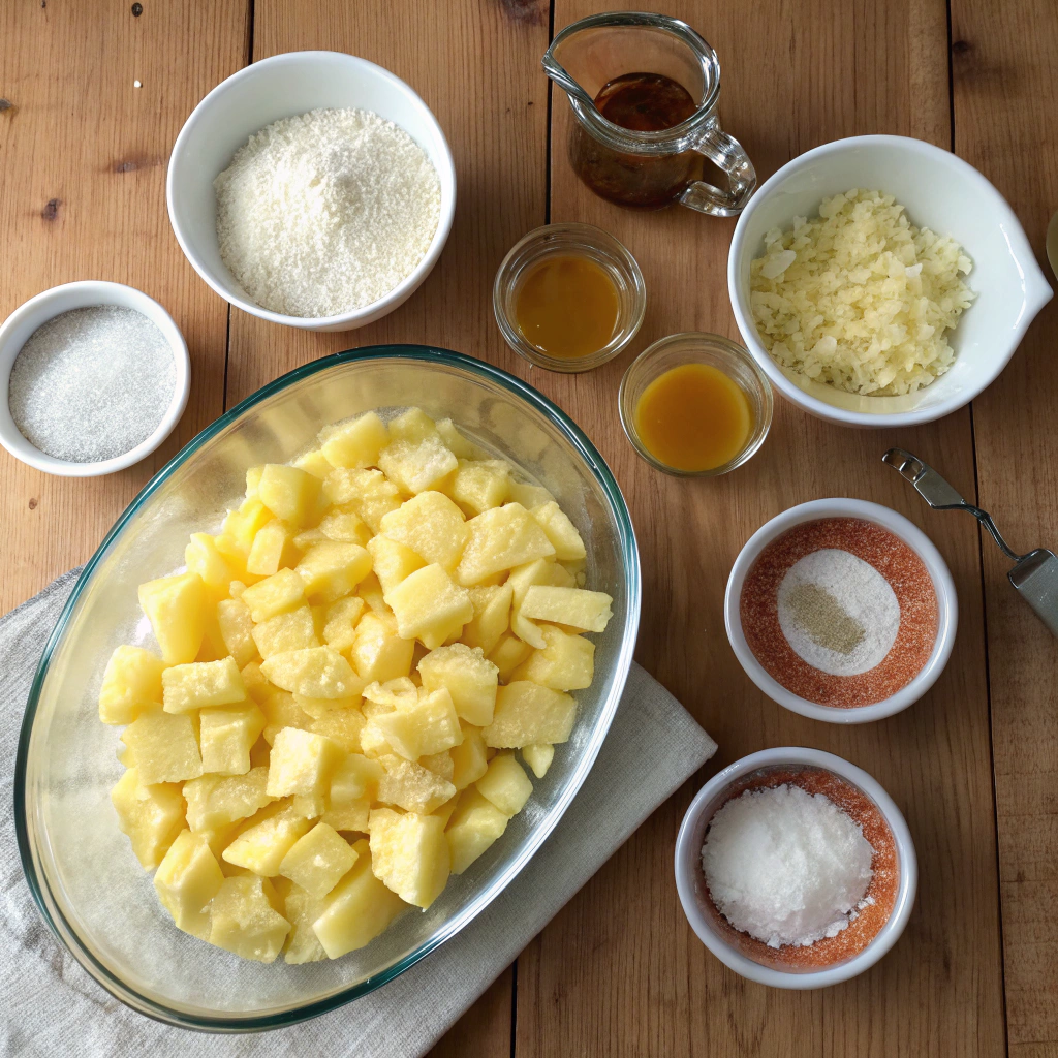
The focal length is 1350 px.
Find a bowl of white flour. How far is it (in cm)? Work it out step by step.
Position in the image: (312, 189)
Opposite edges: (170, 160), (449, 221)
Size in pixels = sqrt((449 - 170)^2 + (221 - 160)^2) = 286 px
Real size ≈ 11.0 cm
Distance = focal length * real size / size in pixels = 1350 * 11.0 / 286 = 51.9 cm
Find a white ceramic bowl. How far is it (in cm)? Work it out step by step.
Position in the image: (931, 209)
Opposite edges: (776, 174), (1014, 348)
Size in pixels = sqrt((1014 - 776)^2 + (348 - 174)^2) = 295 px
Real size ≈ 11.1 cm
Distance = focal length * real size / size in pixels = 1350 * 11.1 / 295 = 50.8 cm
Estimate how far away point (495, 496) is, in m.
0.495
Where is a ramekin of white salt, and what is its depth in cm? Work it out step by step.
Position in the image: (796, 868)
Opposite edges: (705, 785), (887, 951)
Size in pixels = sqrt((887 - 705)^2 + (951 - 785)^2) = 246 px
Real size ≈ 9.2 cm
Distance = focal length * real size / size in pixels = 1350 * 9.2 / 246 = 50.5 cm
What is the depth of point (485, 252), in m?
0.550
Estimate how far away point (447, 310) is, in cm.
54.8
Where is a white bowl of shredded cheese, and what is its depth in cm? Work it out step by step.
Position in the image: (954, 253)
Opposite edges: (728, 259), (1043, 304)
Size in pixels = sqrt((1043 - 728)^2 + (304 - 259)^2) = 318 px
Real size ≈ 12.1 cm
Distance = focal length * real size / size in pixels = 1350 * 12.1 / 318 = 51.4 cm
